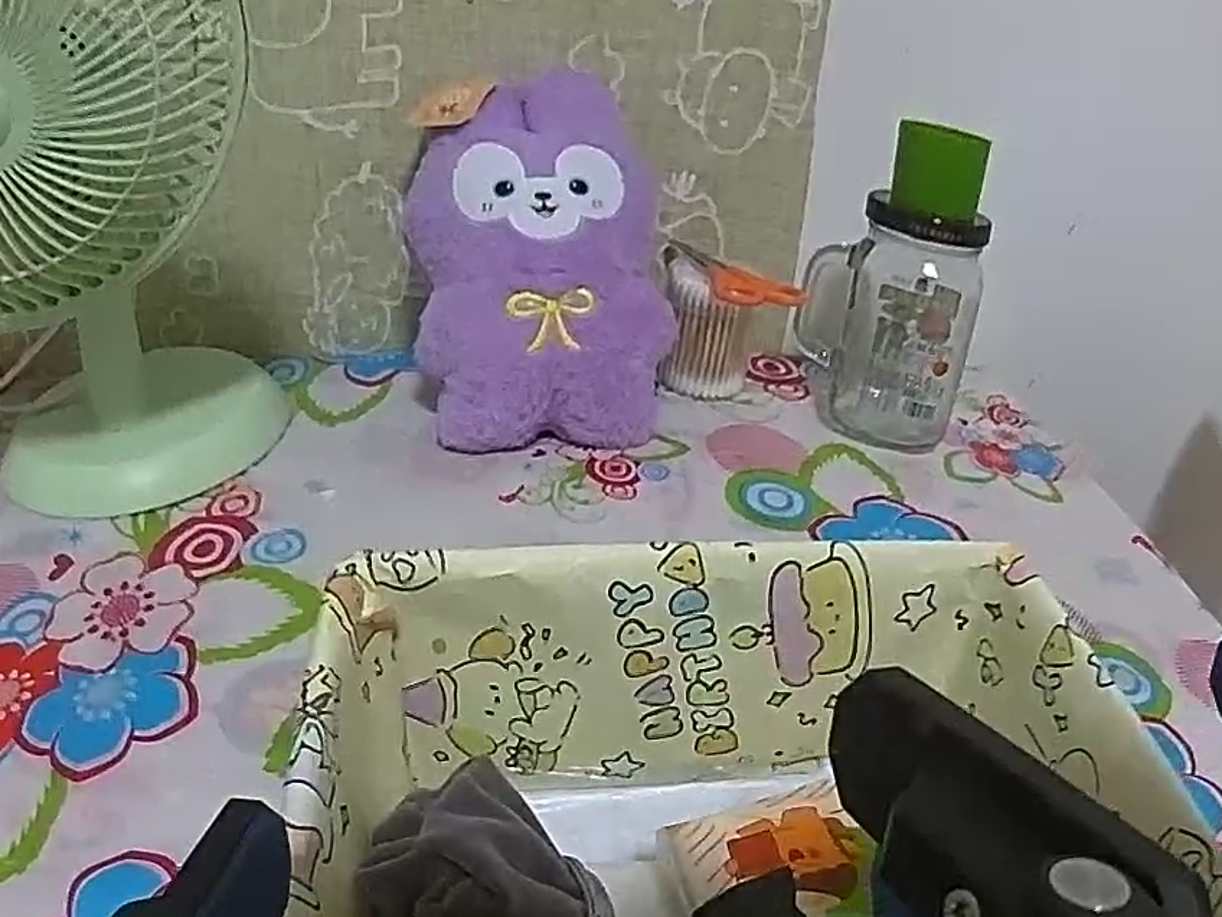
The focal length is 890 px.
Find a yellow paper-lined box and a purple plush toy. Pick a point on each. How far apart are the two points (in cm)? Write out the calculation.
Yellow paper-lined box: at (683, 587), depth ≈ 23.1 cm
Purple plush toy: at (539, 277), depth ≈ 42.9 cm
Offset in the image plane ≈ 16.0 cm
Depth offset = 42.9 - 23.1 = 19.8 cm
Distance = √(offset in the image plane² + depth offset²) = √(16.0² + 19.8²) = 25.5 cm
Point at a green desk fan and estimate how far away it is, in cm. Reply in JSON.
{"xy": [6, 90], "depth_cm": 24.0}
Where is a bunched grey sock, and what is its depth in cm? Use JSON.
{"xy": [489, 904], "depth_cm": 16.3}
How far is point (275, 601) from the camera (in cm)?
35.7
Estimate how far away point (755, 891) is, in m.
0.190
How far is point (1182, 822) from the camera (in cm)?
16.1
